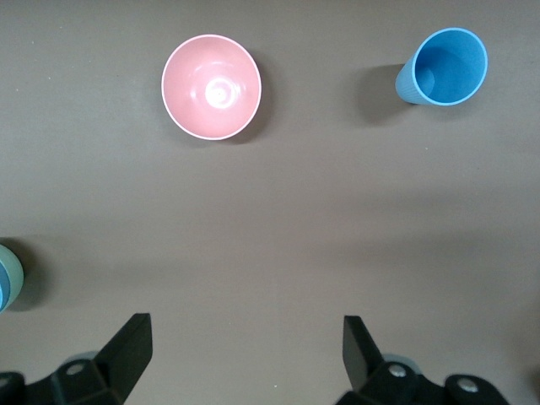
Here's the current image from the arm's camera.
Let me know the depth of the pink bowl. I need it in cm. Answer: Maybe 47.5 centimeters.
please estimate depth for point (70, 95)
I need it in cm. Answer: 50.1 centimeters, roughly.
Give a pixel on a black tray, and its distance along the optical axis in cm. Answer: I can't spot any black tray.
Estimate the camera's range to point (368, 206). I need it in cm. Answer: 50.5 centimeters from the camera.
